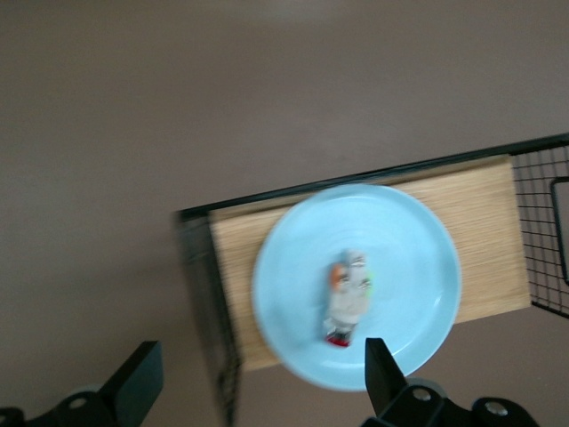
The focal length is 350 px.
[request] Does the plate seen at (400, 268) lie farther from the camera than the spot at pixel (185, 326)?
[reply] no
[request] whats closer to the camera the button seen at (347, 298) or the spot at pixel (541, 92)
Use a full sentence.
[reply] Of the button seen at (347, 298) and the spot at pixel (541, 92), the one in front from the camera's view is the button seen at (347, 298).
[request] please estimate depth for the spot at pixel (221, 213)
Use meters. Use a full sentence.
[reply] The z-distance from the camera to the spot at pixel (221, 213) is 0.307 metres.
